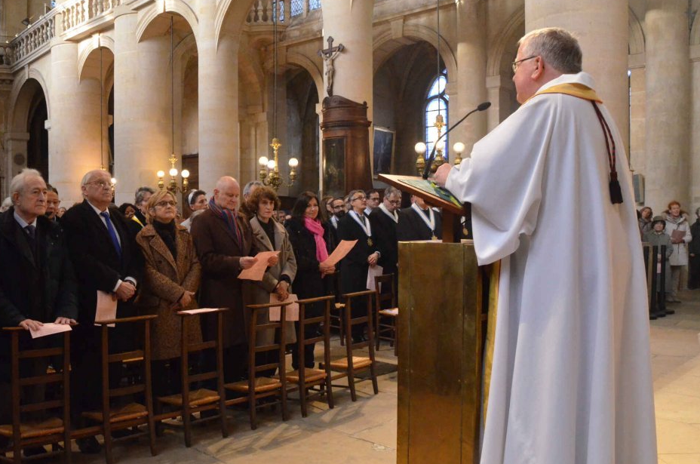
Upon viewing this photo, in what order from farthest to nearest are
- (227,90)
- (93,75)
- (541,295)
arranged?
(93,75), (227,90), (541,295)

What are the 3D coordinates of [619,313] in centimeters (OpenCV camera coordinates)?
(87, 27, 215)

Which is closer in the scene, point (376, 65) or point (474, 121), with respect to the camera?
point (474, 121)

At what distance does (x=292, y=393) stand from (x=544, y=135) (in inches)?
148

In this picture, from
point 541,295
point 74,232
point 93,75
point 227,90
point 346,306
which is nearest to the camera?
point 541,295

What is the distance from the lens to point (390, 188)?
8.28m

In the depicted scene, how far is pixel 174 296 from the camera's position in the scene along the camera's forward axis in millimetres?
4058

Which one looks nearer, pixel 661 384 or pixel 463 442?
pixel 463 442

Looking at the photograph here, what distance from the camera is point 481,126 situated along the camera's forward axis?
14.3 metres

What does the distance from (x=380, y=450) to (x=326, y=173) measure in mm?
7069

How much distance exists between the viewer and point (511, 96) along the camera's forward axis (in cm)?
1634

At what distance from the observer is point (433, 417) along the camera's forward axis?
227cm

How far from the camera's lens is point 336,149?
33.3 ft

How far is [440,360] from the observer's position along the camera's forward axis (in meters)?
2.27

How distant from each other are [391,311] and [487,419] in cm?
302

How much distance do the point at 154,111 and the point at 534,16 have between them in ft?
34.2

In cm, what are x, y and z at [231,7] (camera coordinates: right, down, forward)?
(-231, -436, 1262)

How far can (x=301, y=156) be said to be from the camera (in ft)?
68.9

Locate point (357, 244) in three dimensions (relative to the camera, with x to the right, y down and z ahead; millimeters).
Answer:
(75, 135, 7153)

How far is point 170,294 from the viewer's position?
405cm

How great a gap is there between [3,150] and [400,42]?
13.5 meters

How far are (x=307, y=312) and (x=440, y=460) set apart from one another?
12.1 ft
